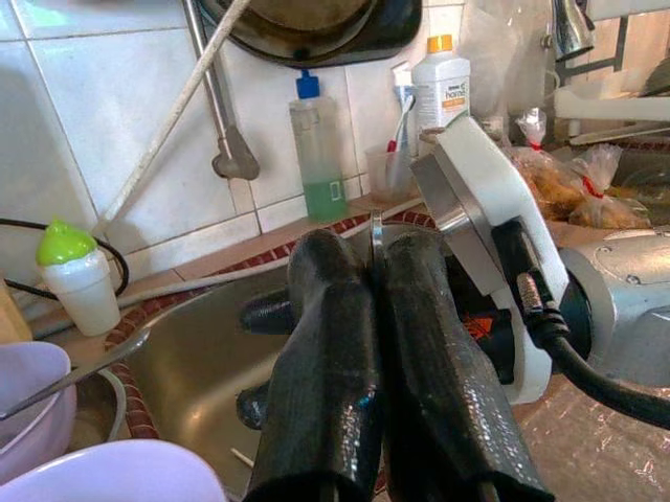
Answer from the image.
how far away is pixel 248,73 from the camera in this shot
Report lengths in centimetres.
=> approximately 56.0 cm
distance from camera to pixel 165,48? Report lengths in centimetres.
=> approximately 49.2 cm
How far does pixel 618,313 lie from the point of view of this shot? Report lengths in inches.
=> approximately 6.0 in
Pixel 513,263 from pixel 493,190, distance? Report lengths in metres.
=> approximately 0.021 m
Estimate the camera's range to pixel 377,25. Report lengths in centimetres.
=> approximately 60.1 cm
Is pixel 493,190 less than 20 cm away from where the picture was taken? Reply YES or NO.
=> YES
